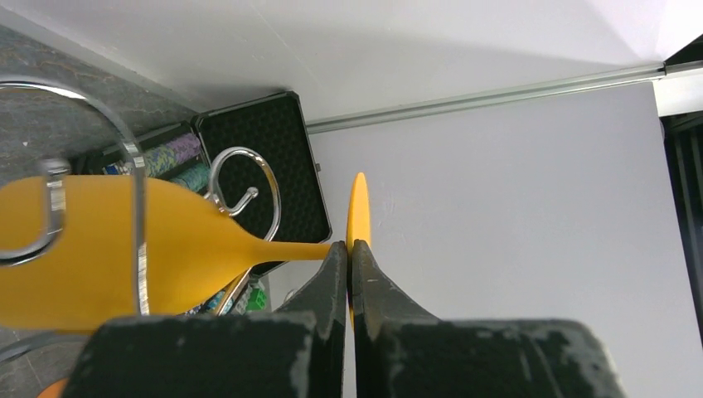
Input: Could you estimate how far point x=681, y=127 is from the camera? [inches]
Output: About 85.3 in.
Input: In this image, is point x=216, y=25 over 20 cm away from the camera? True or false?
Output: true
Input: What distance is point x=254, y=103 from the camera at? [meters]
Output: Estimated at 0.651 m.
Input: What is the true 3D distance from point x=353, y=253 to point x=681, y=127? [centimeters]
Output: I get 288.5 cm.
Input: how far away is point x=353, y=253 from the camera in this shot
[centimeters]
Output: It's roughly 12.3 cm from the lens.
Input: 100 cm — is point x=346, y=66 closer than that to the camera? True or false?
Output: true
